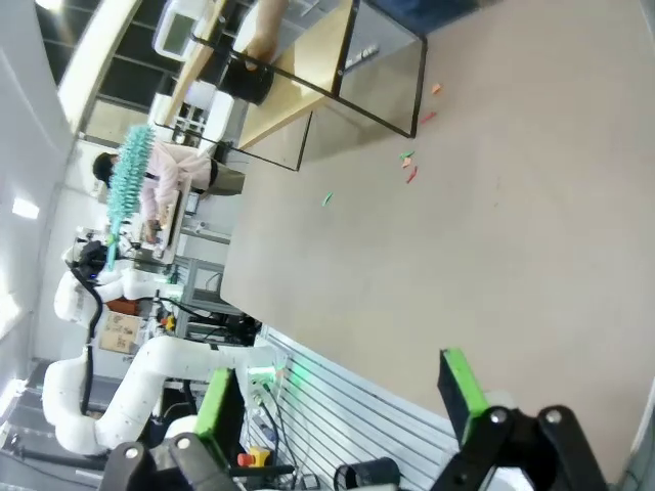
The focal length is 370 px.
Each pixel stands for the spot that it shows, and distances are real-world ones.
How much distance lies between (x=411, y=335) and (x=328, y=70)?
1.273 feet

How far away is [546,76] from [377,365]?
1.504 feet

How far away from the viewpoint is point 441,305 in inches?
17.60

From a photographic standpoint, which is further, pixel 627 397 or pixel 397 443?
pixel 397 443

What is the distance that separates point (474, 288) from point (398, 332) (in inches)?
5.31

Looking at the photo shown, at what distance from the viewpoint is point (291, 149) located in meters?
0.948

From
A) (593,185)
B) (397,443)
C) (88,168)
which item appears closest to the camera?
(593,185)

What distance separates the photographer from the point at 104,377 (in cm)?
493.0

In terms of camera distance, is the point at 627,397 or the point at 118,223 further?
the point at 118,223

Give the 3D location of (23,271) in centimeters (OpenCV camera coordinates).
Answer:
(-406.2, 24.5, 370.1)

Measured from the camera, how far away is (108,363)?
4.968 metres

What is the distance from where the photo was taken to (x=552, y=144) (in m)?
0.348

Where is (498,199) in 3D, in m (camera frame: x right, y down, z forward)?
(0.202, -0.063, 0.402)

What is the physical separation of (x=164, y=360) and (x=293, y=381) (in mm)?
354

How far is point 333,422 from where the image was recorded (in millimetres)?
794

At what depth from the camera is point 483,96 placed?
44.3 cm

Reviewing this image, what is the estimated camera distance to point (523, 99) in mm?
387

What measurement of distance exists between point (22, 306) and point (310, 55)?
5.439m

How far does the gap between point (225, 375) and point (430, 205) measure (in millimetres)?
425

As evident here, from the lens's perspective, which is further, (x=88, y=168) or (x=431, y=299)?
(x=88, y=168)

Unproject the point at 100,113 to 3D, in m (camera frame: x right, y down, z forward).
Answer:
(-3.742, -2.309, 4.955)

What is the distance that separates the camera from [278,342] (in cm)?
109.5

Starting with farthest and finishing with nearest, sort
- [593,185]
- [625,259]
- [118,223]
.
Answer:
[118,223] > [593,185] > [625,259]
